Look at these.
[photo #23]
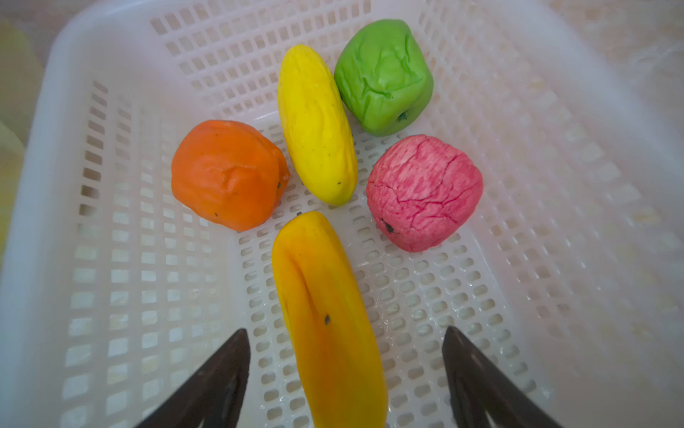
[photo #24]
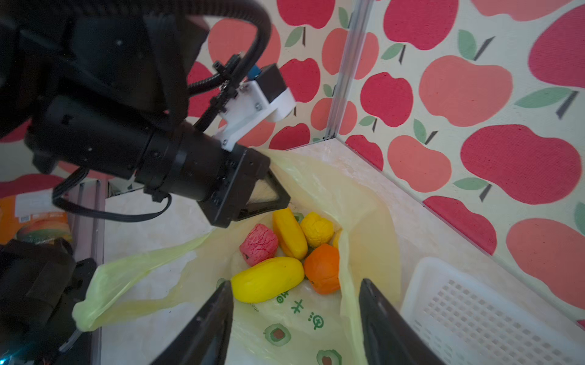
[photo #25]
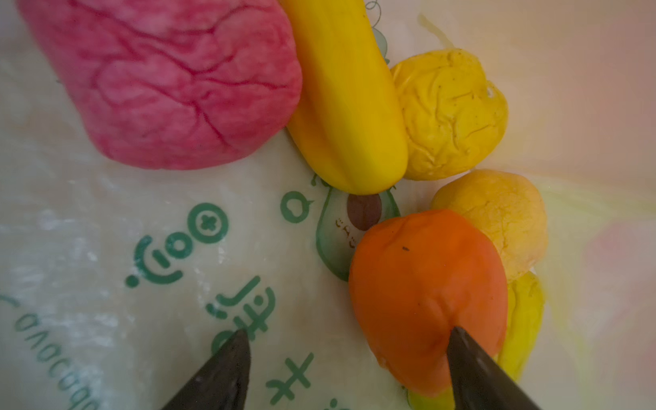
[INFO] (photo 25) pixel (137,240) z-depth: 10.5cm.
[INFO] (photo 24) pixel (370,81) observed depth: 67.0cm.
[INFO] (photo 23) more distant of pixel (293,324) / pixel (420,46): Pixel (420,46).
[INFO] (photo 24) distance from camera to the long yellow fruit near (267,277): 33.2cm.
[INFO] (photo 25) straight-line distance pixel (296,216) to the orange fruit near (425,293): 6.9cm.
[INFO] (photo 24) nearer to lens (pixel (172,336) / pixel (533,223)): Pixel (172,336).
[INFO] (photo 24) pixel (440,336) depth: 33.9cm.
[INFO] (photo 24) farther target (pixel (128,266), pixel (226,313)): Pixel (128,266).
